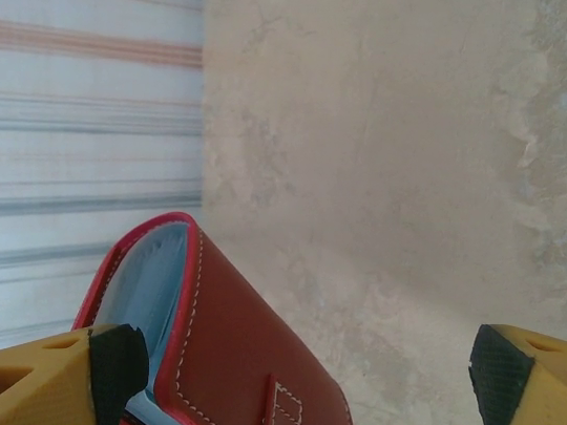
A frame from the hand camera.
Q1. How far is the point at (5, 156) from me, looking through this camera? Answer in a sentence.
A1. Relative to the camera, the point at (5, 156) sits at a depth of 55.8 centimeters.

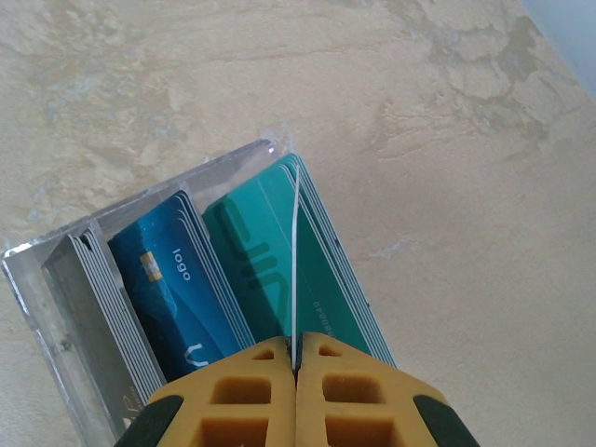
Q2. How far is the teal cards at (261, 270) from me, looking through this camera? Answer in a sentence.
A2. Relative to the camera, the teal cards at (261, 270) sits at a depth of 12.6 centimeters.

